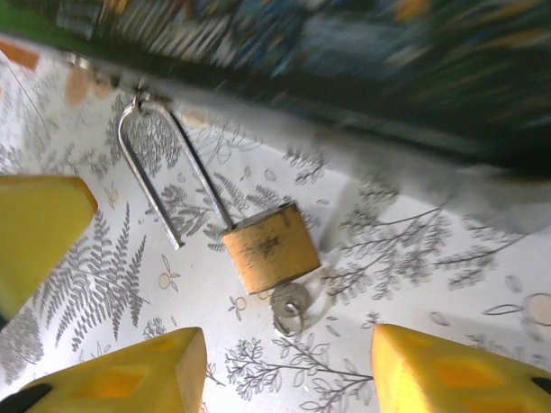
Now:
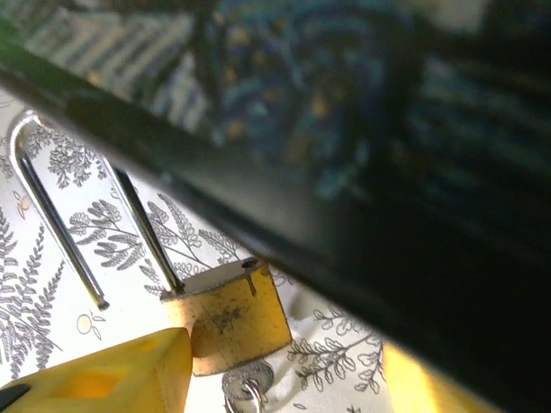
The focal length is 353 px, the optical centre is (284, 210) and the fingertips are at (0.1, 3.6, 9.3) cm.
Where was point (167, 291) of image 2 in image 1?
[225, 229]
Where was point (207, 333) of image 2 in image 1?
[255, 258]
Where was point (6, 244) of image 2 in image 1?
[102, 230]
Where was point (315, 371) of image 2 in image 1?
[341, 289]
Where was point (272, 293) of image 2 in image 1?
[301, 225]
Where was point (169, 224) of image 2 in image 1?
[223, 195]
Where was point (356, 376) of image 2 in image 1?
[372, 289]
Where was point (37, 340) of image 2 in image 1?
[130, 299]
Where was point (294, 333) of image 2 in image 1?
[324, 262]
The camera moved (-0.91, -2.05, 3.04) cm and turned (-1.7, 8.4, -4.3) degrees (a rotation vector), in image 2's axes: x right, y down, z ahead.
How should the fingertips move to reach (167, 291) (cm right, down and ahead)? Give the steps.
Same point in image 1: (225, 229)
Lens distortion: small
Without the rotation = (225, 229) rotated by (1.7, -8.4, 4.3) degrees = (169, 212)
Disparity in y = 212 - 291 = -79 px
Pixels from centre = 212 - 210 = 2 px
Depth = (focal length * move down - pixels from centre * move ahead) / disparity = (353 * (-2.05) - 2 * 3.04) / (-79) = (-723.65 - 6.08) / (-79) = -729.73 / (-79) = 9.2 cm
Right of the camera = (x - centre x) * depth / focal length = (167 - 284) * 9.2 / 353 = -3.0 cm
Down from the camera = (y - centre y) * depth / focal length = (291 - 210) * 9.2 / 353 = 2.1 cm
From the fingertips = (right, down, depth) - fingertips = (-3.0, 2.1, 9.2) - (0.1, 3.6, 9.3) = (-3.1, -1.5, -0.1) cm
Between the fingers? maybe
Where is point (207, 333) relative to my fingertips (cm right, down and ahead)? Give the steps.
Same point in image 1: (255, 258)
Lens distortion: small
Without the rotation = (255, 258) rotated by (1.7, -8.4, 4.3) degrees = (199, 244)
Disparity in y = 244 - 333 = -89 px
Pixels from centre = 244 - 210 = 34 px
Depth = (focal length * move down - pixels from centre * move ahead) / disparity = (353 * (-2.05) - 34 * 3.04) / (-89) = (-723.65 - 103.36) / (-89) = -827.01 / (-89) = 9.3 cm
Right of the camera = (x - centre x) * depth / focal length = (207 - 284) * 9.3 / 353 = -2.0 cm
Down from the camera = (y - centre y) * depth / focal length = (333 - 210) * 9.3 / 353 = 3.2 cm
From the fingertips = (right, down, depth) - fingertips = (-2.0, 3.2, 9.3) - (0.1, 3.6, 9.3) = (-2.1, -0.4, 0.0) cm
Between the fingers? maybe
